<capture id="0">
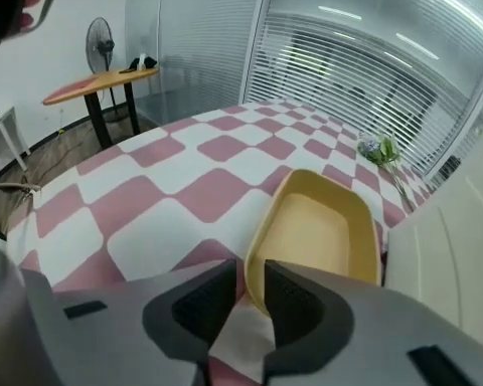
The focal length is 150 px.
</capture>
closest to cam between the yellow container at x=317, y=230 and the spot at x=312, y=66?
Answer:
The yellow container at x=317, y=230, it seems.
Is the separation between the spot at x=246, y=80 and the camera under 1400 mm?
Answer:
Yes
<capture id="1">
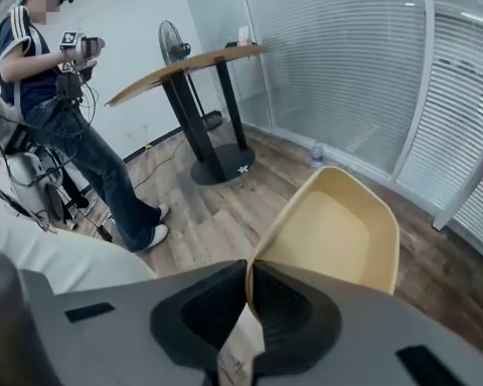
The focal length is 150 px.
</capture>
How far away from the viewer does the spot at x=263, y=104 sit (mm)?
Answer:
Somewhere near 1234 mm.
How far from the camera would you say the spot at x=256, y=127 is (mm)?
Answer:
1495 mm or so.
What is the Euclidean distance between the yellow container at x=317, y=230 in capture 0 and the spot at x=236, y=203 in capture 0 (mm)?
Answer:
Somewhere around 101 mm.
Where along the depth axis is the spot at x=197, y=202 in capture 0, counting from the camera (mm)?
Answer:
Its depth is about 177 mm.
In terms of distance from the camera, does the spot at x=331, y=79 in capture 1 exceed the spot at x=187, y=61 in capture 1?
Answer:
Yes
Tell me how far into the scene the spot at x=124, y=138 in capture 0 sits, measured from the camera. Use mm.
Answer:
Estimated at 1428 mm.
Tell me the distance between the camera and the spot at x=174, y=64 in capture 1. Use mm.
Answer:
Close to 394 mm.
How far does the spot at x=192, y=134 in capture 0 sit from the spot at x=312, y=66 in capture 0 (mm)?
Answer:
650 mm
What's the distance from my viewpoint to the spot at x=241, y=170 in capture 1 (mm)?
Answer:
1061 mm, roughly.
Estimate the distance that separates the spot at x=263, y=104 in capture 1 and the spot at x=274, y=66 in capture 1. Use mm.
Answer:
377 mm
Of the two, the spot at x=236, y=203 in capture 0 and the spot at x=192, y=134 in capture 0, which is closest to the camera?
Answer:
It looks like the spot at x=236, y=203 in capture 0 is nearer.
